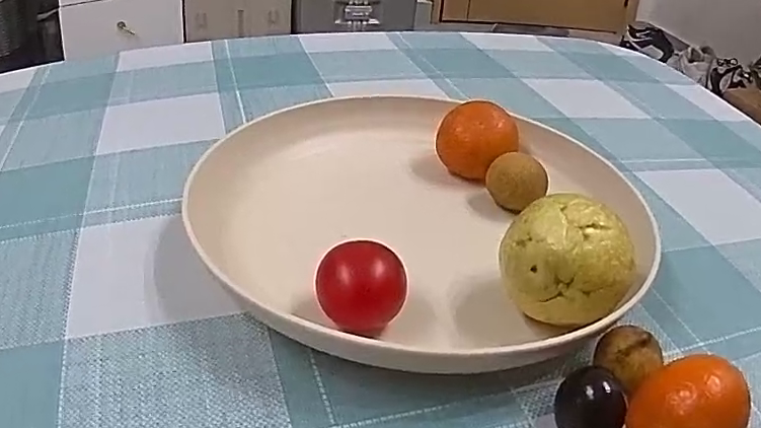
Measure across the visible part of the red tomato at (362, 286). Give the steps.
Actual span ≈ 3.6 cm
Edge pixels: (325, 255), (397, 315)
Span in pixels = √((397 − 325)² + (315 − 255)²) = 94 px
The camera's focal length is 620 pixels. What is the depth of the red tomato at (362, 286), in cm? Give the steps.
Depth = focal length × actual span ÷ span in pixels = 620 × 3.6 ÷ 94 = 23.7 cm
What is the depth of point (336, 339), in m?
0.211
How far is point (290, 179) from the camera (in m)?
0.335
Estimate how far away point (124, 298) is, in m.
0.259
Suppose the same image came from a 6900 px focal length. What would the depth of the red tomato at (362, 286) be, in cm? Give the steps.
Depth = focal length × actual span ÷ span in pixels = 6900 × 3.6 ÷ 94 = 264.3 cm
